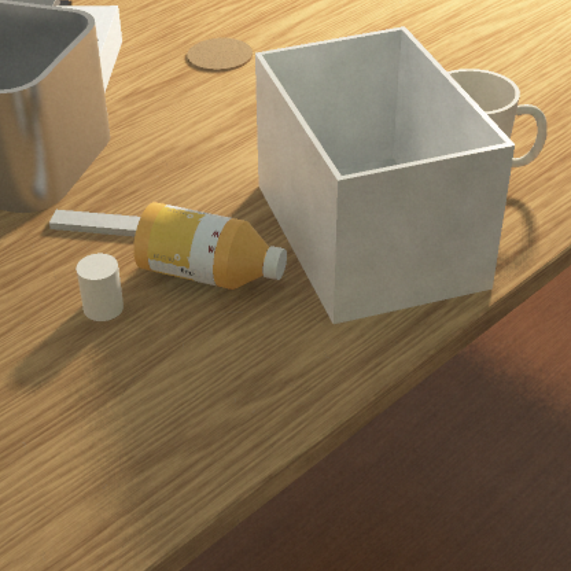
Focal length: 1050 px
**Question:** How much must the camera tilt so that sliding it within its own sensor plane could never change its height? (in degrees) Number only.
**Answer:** 50

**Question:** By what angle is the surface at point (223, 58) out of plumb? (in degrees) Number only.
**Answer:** 90

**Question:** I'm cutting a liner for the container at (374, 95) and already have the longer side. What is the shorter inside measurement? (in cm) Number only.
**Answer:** 15

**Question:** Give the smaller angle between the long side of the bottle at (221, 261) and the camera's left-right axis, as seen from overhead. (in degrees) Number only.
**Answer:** 20

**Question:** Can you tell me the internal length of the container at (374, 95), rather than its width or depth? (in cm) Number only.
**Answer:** 22

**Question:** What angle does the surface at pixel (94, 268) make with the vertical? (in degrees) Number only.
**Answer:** 90

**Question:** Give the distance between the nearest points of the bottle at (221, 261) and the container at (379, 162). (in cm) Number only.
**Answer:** 2

